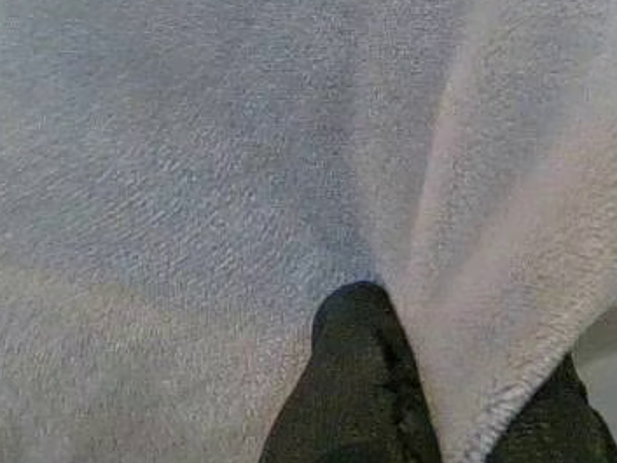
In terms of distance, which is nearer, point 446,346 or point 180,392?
point 446,346

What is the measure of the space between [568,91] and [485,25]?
0.054ft

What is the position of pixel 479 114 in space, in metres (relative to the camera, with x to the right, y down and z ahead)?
(0.021, -0.014, 0.084)

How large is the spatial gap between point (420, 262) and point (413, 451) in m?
0.025

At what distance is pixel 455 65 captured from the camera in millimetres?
90

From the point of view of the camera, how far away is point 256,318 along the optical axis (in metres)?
0.099

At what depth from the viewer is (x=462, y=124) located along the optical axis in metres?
0.085

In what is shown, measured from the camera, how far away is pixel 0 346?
98 millimetres

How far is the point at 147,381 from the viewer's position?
0.097 metres

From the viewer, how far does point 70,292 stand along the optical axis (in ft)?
0.333

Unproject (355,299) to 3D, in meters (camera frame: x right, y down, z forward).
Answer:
(0.005, 0.008, 0.081)

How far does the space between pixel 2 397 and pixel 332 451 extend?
52mm

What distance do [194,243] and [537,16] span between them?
5.5 centimetres

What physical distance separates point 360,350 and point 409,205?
2.6 cm

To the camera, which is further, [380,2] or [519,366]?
[380,2]

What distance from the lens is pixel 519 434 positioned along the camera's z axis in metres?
0.063

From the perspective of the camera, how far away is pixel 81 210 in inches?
4.15

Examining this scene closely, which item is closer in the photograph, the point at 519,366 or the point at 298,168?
the point at 519,366

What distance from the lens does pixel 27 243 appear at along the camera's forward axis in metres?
0.104

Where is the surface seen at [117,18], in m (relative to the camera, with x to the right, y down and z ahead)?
(-0.028, -0.032, 0.109)

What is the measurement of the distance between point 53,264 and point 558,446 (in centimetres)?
7.3
